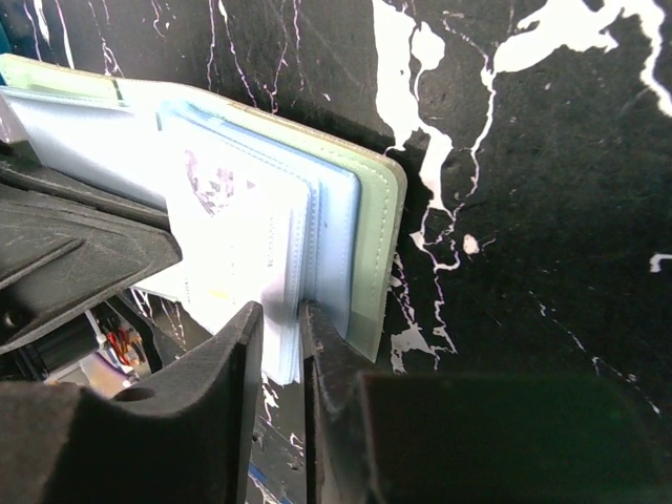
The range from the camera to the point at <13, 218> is 15.4 cm.
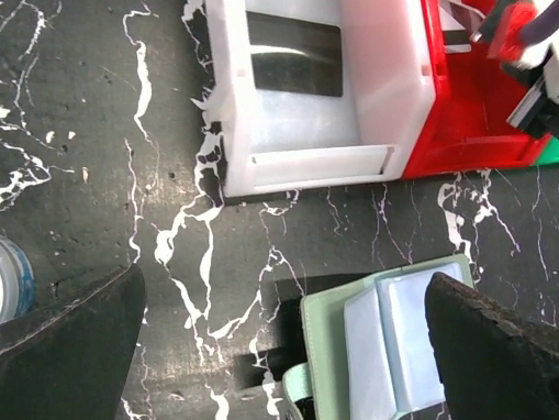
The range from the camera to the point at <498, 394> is 9.6 cm.
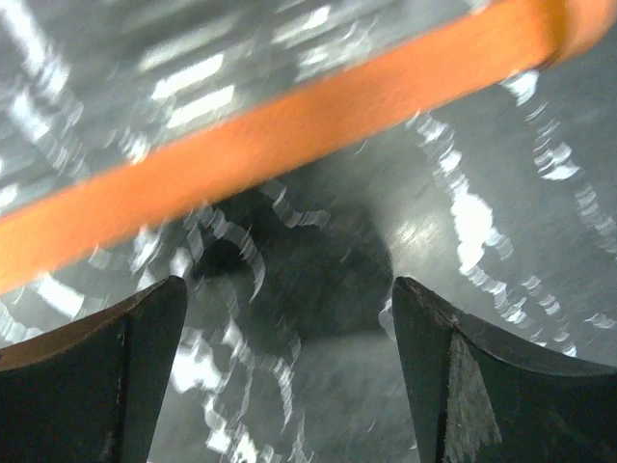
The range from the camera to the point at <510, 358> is 7.2 cm.
